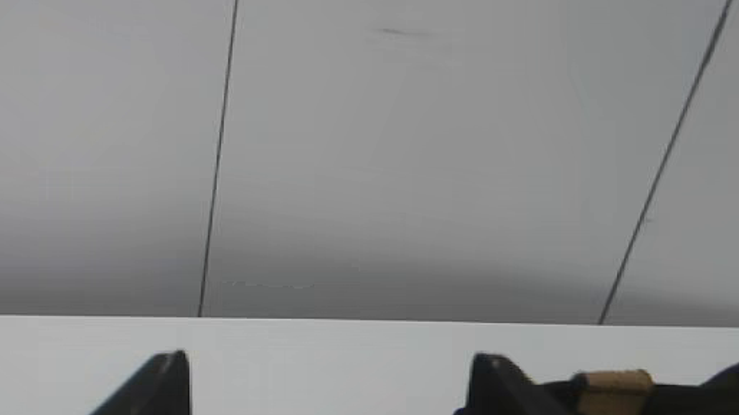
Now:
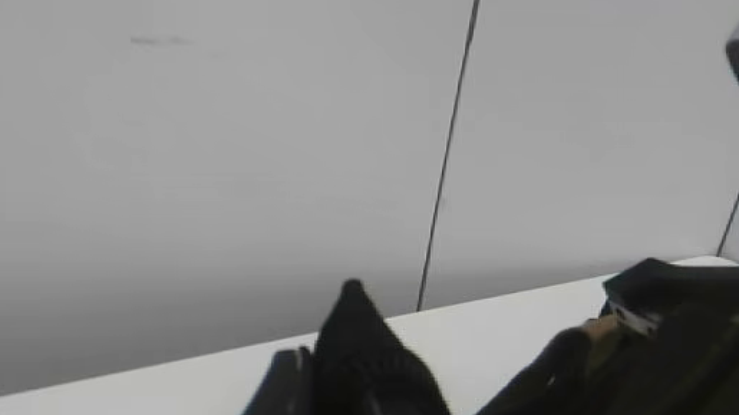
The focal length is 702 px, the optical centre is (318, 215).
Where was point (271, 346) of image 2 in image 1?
[456, 325]
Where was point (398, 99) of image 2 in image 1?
[618, 113]
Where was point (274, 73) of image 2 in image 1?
[500, 74]
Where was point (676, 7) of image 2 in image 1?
out of view
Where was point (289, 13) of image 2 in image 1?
[525, 19]
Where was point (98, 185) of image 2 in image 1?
[327, 155]
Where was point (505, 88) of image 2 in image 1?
[736, 115]
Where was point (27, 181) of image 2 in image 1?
[272, 142]
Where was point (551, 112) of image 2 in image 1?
out of view
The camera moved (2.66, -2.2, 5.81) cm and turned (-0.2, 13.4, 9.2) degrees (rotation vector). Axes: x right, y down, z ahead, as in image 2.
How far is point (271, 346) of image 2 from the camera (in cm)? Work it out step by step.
In image 1: (456, 325)
Lens distortion: small
Corrected for the turn = (456, 325) rotated by (0.2, -13.4, -9.2) degrees = (306, 310)
Parallax in y = 310 - 346 = -36 px
Pixels from centre = 310 - 215 = 95 px
Depth = (focal length × move down - pixels from centre × move ahead) / parallax = (702 × (-2.2) - 95 × 5.81) / (-36) = (-1544.4 - 551.95) / (-36) = -2096.35 / (-36) = 58.2 cm
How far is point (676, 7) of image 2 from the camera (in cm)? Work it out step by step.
In image 1: out of view, so can't triangulate
Depth ≈ 70.2 cm
